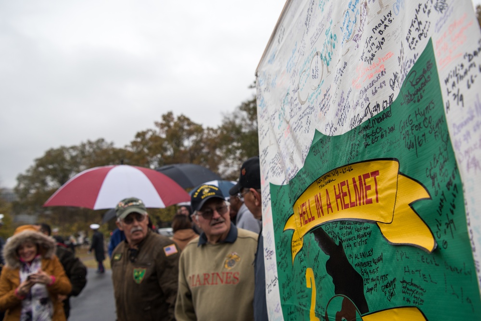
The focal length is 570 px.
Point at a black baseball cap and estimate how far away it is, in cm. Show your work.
Pixel: (248, 176)
Edge pixels: (233, 195), (258, 156)
Size in pixels = sqrt((258 - 233)^2 + (195 - 156)^2) = 46 px
Actual size: about 22.1 cm
Depth = focal length * actual size / size in pixels = 570 * 22.1 / 46 = 273.8 cm
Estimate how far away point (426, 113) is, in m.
1.74
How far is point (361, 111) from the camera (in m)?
1.89
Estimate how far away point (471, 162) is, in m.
1.66
